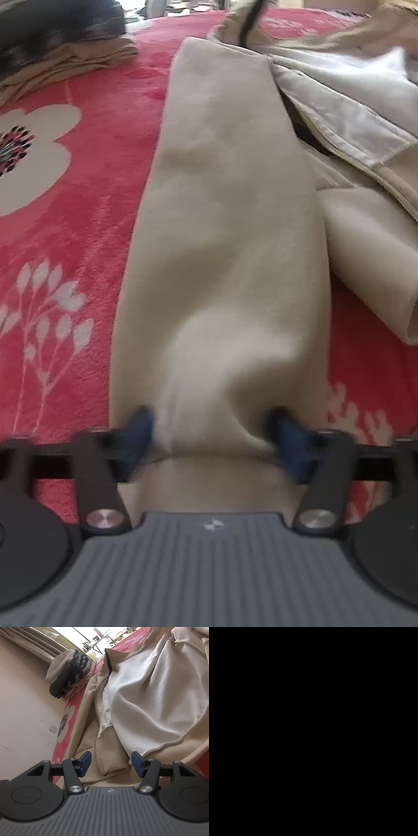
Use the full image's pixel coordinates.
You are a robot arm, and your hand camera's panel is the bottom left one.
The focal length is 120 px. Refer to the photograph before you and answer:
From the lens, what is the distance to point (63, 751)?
1.424ft

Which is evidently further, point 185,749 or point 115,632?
point 115,632

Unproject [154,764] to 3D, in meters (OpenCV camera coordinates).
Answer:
(0.038, 0.026, 0.085)

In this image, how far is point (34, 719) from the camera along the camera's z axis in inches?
48.82

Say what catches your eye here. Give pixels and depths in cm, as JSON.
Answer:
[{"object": "jacket", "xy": [157, 699], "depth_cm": 20.4}]

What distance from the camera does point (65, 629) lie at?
63.84 inches

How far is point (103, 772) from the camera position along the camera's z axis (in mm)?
214

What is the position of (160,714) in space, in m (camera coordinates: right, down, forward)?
(0.096, -0.029, 0.188)

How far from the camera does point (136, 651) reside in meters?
0.386

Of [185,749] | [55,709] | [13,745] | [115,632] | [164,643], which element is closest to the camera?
[185,749]

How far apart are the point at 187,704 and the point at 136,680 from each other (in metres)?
0.134

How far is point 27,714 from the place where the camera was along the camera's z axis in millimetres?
1178

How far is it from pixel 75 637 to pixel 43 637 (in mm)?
840

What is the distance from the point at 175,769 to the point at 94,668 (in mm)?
703

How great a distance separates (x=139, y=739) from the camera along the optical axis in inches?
7.70

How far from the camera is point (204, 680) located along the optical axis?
0.136m

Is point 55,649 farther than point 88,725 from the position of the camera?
Yes

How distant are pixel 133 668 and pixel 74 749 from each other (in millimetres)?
309
